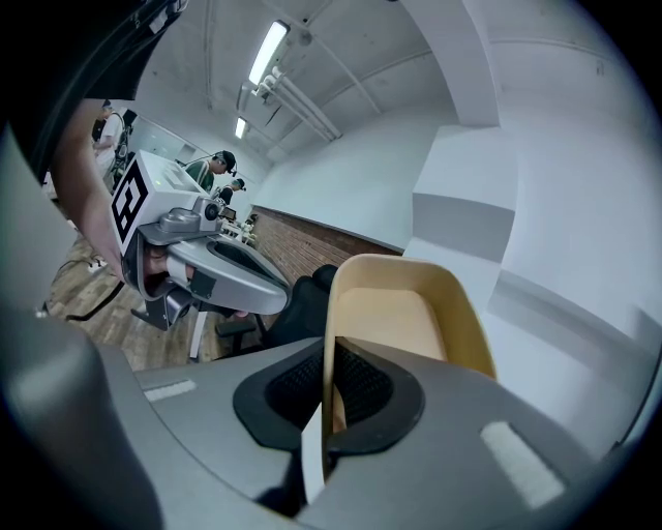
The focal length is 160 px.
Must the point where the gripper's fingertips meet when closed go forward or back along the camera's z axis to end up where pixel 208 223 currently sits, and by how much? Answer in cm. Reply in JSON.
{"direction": "forward", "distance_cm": 2.1}

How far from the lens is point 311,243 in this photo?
5.256ft

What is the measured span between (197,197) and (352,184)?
1.33m

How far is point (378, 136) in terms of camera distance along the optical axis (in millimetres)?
1278

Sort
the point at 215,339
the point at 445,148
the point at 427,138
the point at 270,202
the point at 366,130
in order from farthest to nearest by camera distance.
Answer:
the point at 270,202
the point at 366,130
the point at 215,339
the point at 427,138
the point at 445,148

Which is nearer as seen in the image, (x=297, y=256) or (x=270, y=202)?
(x=297, y=256)

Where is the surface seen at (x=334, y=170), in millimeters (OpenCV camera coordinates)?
(5, -1040, 1570)

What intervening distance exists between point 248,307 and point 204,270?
44 millimetres

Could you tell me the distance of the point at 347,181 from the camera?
1331 mm

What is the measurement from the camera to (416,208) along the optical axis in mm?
610

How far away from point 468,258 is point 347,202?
96.0 centimetres

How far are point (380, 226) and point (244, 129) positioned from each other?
455.7cm

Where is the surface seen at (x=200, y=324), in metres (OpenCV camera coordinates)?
(-0.915, 0.411, 0.833)

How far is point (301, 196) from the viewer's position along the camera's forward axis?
1903 mm

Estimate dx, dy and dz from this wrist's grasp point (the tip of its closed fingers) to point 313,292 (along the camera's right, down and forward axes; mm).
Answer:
(-120, 124, 859)

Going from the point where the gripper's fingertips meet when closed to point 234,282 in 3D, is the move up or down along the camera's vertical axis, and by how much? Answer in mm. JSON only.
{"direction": "up", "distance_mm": 40}

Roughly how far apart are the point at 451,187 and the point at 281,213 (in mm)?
2522

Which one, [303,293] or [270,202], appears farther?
[270,202]

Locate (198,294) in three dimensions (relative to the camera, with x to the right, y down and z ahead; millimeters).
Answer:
(-102, 23, 94)

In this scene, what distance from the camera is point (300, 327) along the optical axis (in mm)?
889

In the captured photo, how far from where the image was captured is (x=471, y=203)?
0.42 meters

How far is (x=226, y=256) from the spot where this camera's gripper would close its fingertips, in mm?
123

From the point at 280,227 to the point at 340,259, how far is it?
151.7 cm

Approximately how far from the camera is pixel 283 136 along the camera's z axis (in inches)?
113.50

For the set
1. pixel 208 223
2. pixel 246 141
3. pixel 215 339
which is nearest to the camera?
pixel 208 223

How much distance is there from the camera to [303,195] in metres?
1.86
